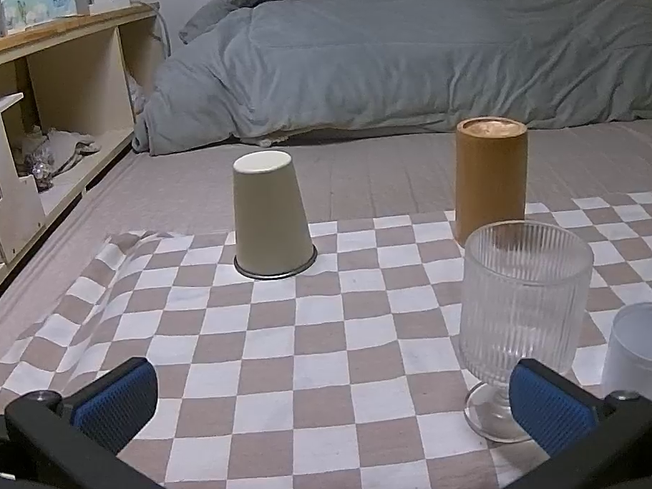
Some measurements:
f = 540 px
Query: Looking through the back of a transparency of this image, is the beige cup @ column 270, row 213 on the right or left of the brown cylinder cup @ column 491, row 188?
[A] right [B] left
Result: A
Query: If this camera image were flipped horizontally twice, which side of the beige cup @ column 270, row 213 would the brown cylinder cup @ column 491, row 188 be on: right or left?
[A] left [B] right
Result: B
